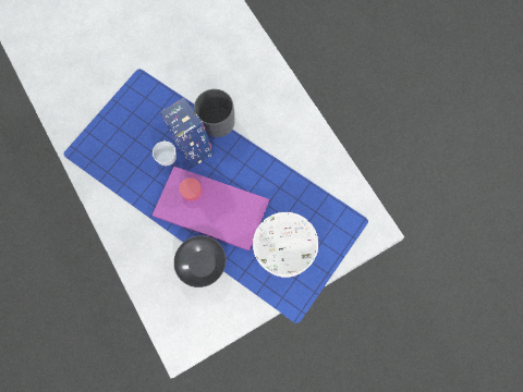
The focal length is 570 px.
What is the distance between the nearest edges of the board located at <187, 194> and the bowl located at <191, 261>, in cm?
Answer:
1.5 centimeters.
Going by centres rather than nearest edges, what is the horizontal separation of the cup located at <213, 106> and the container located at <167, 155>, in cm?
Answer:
13.4 centimeters.
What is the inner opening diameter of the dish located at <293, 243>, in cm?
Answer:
12.2 centimeters.
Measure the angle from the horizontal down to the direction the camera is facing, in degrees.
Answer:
72 deg.
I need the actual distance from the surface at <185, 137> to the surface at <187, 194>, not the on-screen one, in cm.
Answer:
13.6 centimeters.
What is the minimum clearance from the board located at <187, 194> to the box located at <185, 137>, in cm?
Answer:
1.3 centimeters.
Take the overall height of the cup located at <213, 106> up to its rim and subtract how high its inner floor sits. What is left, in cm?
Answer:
7.3 centimeters.
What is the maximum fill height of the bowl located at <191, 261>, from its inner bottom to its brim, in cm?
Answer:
2.5 centimeters.
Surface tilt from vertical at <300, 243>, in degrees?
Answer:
90 deg.
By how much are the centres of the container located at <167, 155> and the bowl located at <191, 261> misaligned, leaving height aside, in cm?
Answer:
24.8 centimeters.
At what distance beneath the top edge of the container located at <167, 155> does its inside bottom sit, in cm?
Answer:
1.9 centimeters.
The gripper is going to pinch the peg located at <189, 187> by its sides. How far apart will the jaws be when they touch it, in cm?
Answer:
4.4 centimeters.
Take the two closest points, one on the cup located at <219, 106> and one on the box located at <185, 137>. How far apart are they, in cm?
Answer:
0.8 centimeters.
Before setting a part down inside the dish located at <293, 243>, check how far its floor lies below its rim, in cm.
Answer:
4.5 centimeters.
